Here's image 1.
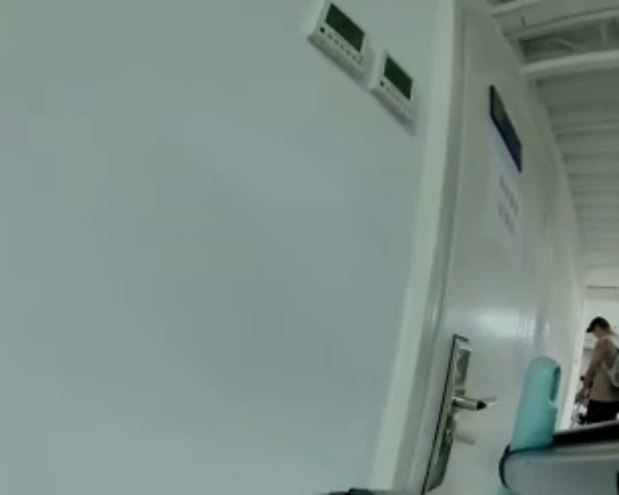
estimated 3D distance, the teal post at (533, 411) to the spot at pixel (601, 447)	4.0 cm
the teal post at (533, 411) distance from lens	11.6 cm
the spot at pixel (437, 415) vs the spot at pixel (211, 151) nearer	The spot at pixel (211, 151)
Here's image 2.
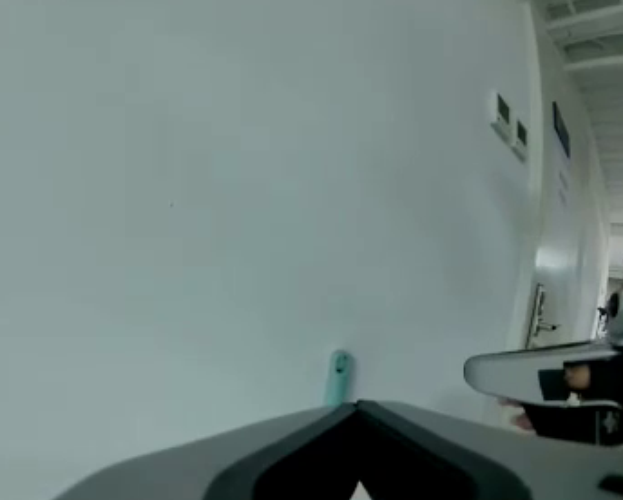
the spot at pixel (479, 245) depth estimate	45.3 cm
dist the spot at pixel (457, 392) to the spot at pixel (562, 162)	100.3 cm
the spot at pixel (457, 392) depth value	45.4 cm
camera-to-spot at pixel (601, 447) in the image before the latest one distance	8.0 cm
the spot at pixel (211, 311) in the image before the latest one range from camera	25.9 cm
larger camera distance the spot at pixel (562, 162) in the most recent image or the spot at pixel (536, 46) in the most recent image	The spot at pixel (562, 162) in the most recent image
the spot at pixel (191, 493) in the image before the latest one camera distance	21.0 cm
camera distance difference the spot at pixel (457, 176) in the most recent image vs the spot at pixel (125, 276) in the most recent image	20.5 cm
